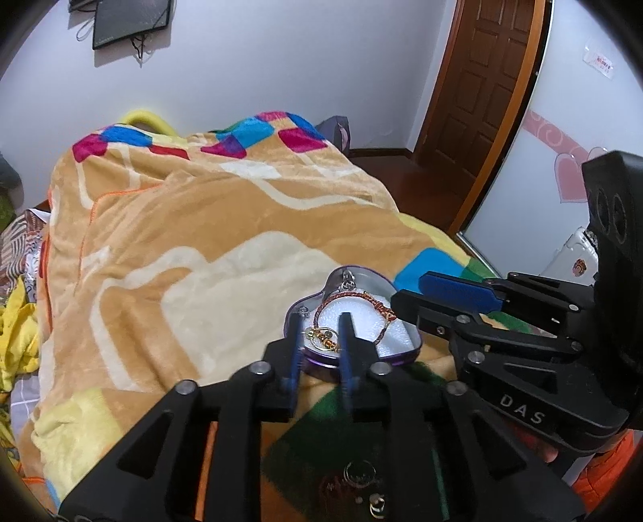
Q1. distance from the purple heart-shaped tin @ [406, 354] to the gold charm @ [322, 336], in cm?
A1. 6.0 cm

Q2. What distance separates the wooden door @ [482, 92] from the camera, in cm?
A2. 116.9 cm

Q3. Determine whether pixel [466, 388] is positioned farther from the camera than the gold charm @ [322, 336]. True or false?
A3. false

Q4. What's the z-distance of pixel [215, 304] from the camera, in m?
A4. 0.202 m

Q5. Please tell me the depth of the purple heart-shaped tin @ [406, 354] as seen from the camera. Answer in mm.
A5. 153 mm

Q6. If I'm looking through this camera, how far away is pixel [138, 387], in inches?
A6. 4.9 in

